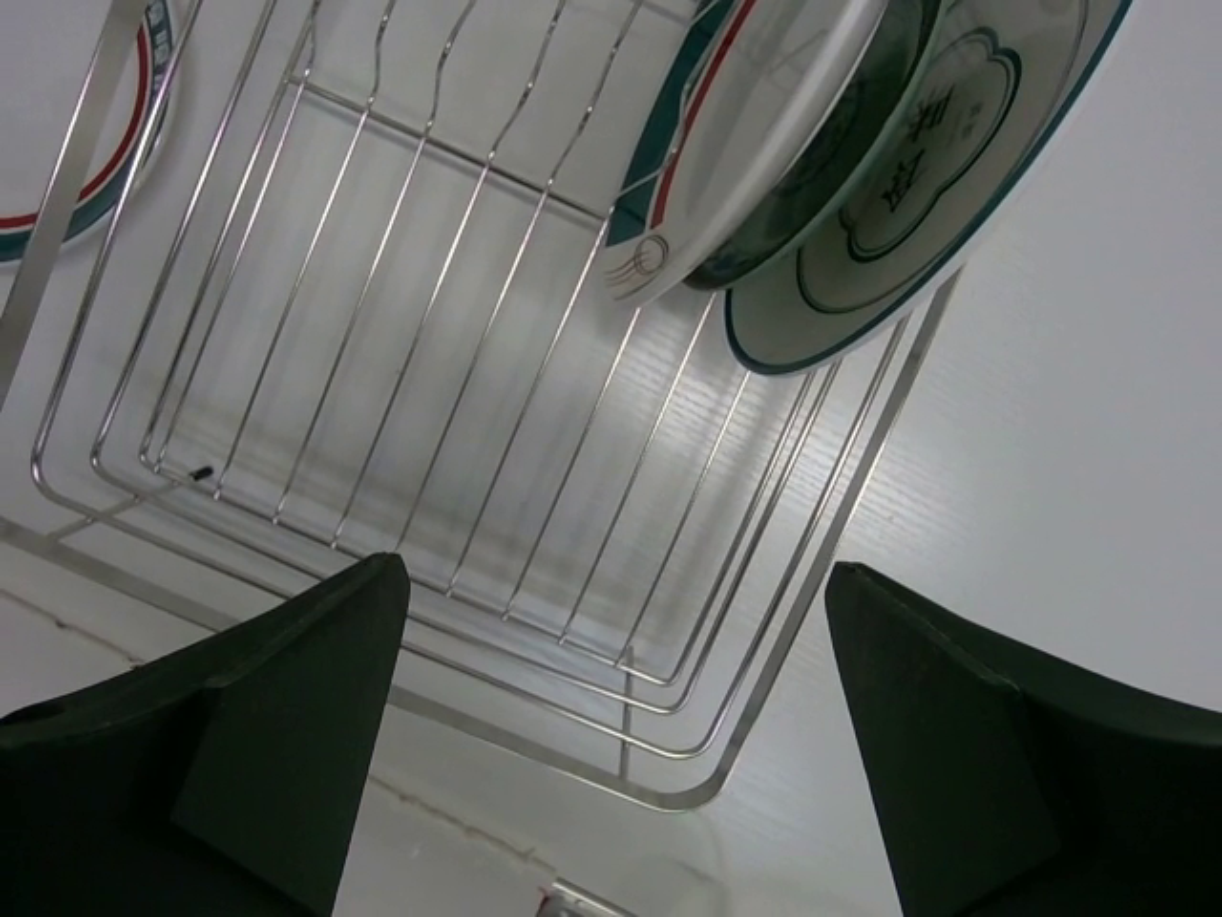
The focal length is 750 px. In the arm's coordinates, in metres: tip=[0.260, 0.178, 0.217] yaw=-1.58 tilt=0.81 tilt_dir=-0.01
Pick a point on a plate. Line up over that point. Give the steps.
Plate: pixel (1016, 62)
Going straight down, the gripper lands at: (615, 489)
Error right in the picture ≈ 0.127 m
Error up in the picture ≈ 0.144 m
Picture right, in the arm's axes = (cos(yaw), sin(yaw)) = (cos(-1.58), sin(-1.58)) = (-0.009, -1.000)
Picture up, in the arm's axes = (-sin(yaw), cos(yaw)) = (1.000, -0.009)
Move = error right × picture right + error up × picture up = 0.127 × (-0.009, -1.000) + 0.144 × (1.000, -0.009) = (0.143, -0.128) m
New position = tip + move = (0.260, 0.178) + (0.143, -0.128) = (0.403, 0.050) m
Distance to move = √(0.143² + (-0.128)²) = 0.192 m
Lined up to begin with (within 0.02 m)? 0.192 ≥ 0.02, so no
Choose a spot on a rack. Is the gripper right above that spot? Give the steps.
Rack: pixel (346, 344)
Going straight down, the gripper lands at: (615, 489)
Error right in the picture ≈ -0.134 m
Error up in the picture ≈ 0.074 m
Picture right, in the arm's axes = (cos(yaw), sin(yaw)) = (cos(-1.58), sin(-1.58)) = (-0.009, -1.000)
Picture up, in the arm's axes = (-sin(yaw), cos(yaw)) = (1.000, -0.009)
Move = error right × picture right + error up × picture up = -0.134 × (-0.009, -1.000) + 0.074 × (1.000, -0.009) = (0.075, 0.133) m
New position = tip + move = (0.260, 0.178) + (0.075, 0.133) = (0.335, 0.311) m
Distance to move = √(0.075² + 0.133²) = 0.153 m
Lined up (within 0.02 m)? 0.153 ≥ 0.02, so no
